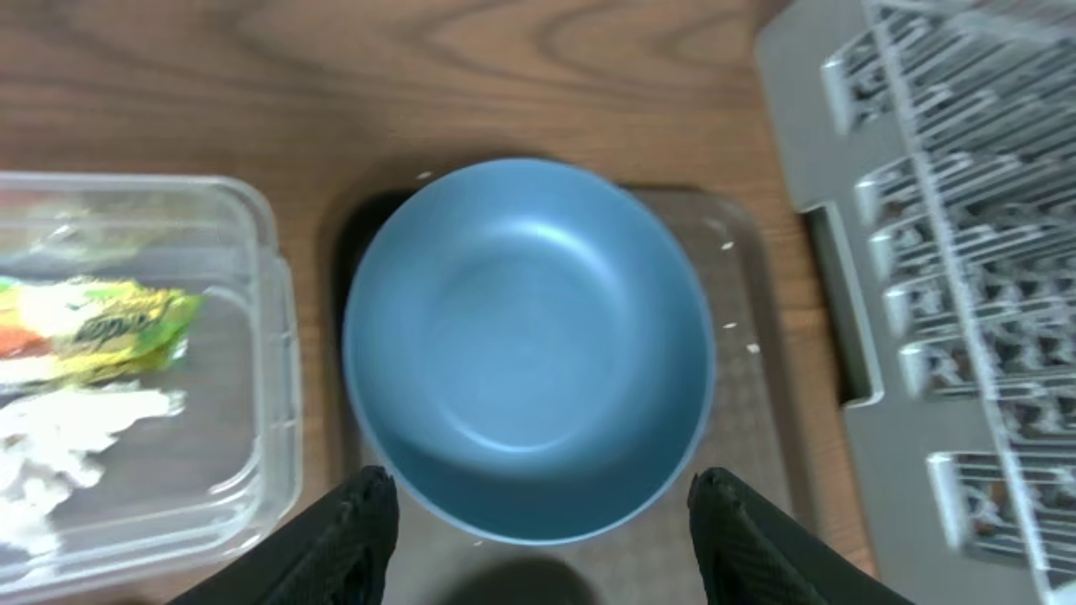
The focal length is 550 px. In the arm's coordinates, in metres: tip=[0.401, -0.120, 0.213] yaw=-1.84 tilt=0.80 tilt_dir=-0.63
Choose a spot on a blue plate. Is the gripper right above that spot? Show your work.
Blue plate: pixel (532, 363)
Going straight down, the gripper lands at: (407, 472)
Error right in the picture ≈ 0.074 m
Error up in the picture ≈ 0.063 m
Picture right, in the arm's axes = (cos(yaw), sin(yaw)) = (cos(-1.84), sin(-1.84)) = (-0.266, -0.964)
Picture up, in the arm's axes = (-sin(yaw), cos(yaw)) = (0.964, -0.266)
Move = error right × picture right + error up × picture up = 0.074 × (-0.266, -0.964) + 0.063 × (0.964, -0.266) = (0.041, -0.088) m
New position = tip + move = (0.401, -0.120) + (0.041, -0.088) = (0.442, -0.208) m
Distance to move = √(0.041² + (-0.088)²) = 0.097 m
Lined up (within 0.02 m)? 0.097 ≥ 0.02, so no
